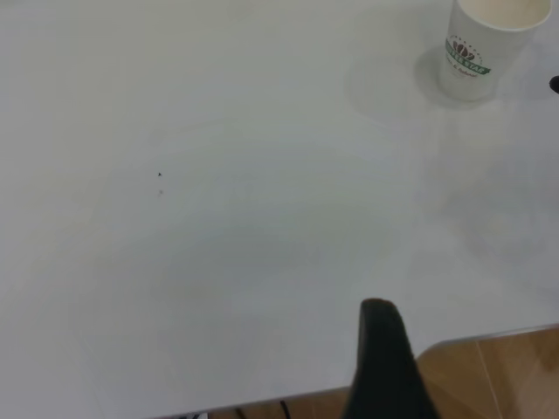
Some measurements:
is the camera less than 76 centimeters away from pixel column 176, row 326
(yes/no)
yes

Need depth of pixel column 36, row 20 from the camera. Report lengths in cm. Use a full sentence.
The distance from the camera to pixel column 36, row 20 is 63.4 centimeters.

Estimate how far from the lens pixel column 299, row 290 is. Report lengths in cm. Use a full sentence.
Along the camera's viewing axis, pixel column 299, row 290 is 48.7 centimeters out.

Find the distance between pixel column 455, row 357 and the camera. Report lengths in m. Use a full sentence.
The distance from the camera to pixel column 455, row 357 is 1.418 meters.

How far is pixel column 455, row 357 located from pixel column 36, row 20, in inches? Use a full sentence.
The distance separating pixel column 455, row 357 and pixel column 36, row 20 is roughly 48.6 inches.

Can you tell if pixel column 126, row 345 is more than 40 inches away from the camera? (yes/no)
no

